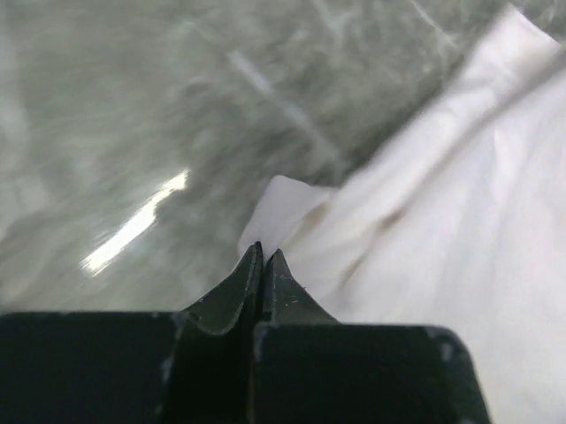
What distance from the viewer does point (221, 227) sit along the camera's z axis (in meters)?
0.22

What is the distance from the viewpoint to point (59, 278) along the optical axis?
0.20 meters

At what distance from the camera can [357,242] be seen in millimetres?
233

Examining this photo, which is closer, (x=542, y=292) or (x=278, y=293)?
(x=278, y=293)

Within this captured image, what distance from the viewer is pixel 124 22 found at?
0.19 m

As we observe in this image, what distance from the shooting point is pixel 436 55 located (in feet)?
0.76

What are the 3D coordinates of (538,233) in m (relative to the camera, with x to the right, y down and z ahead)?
(0.197, 0.015, 0.262)

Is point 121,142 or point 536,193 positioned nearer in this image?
point 121,142

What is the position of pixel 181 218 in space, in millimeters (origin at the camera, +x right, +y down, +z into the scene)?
(-62, 3, 215)

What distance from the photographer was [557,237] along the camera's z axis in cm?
26.5

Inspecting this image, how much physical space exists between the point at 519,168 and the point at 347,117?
13.6 cm

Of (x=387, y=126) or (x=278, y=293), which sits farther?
(x=387, y=126)

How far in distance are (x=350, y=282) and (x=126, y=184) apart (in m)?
0.16

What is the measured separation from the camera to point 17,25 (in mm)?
183

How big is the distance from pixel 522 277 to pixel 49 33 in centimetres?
35.5

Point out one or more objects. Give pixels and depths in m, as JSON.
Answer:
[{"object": "white cloth", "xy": [442, 221], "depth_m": 0.244}]

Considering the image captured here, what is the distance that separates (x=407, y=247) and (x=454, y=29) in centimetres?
15.2

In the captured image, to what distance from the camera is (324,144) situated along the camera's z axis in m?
0.23
